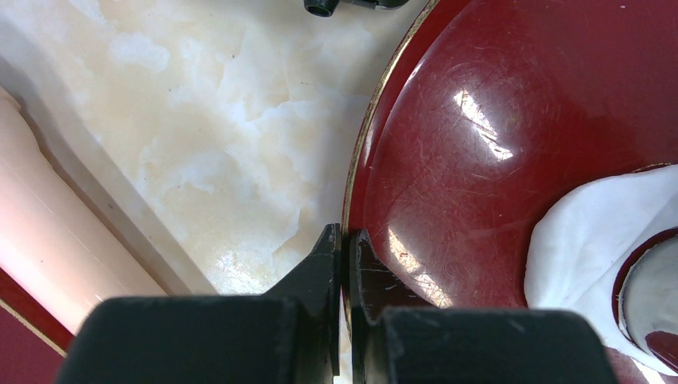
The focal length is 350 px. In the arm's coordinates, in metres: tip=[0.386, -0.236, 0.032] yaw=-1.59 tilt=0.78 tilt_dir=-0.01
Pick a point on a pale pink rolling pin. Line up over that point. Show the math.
Pale pink rolling pin: at (64, 258)
Spot straight below the gripper: (344, 231)
Error right in the picture ~ -0.105 m
Error up in the picture ~ -0.004 m
Picture right, in the arm's axes = (cos(yaw), sin(yaw)) = (cos(-1.59), sin(-1.59)) = (-0.019, -1.000)
Picture up, in the arm's axes = (-sin(yaw), cos(yaw)) = (1.000, -0.019)
Move = error right * picture right + error up * picture up = -0.105 * (-0.019, -1.000) + (-0.004) * (1.000, -0.019) = (-0.002, 0.105) m
Target = tip + move = (0.386, -0.236) + (-0.002, 0.105) = (0.384, -0.131) m
Length of the move = sqrt((-0.002)**2 + 0.105**2) = 0.105 m
Lined up to begin with (within 0.02 m)? 0.105 >= 0.02, so no
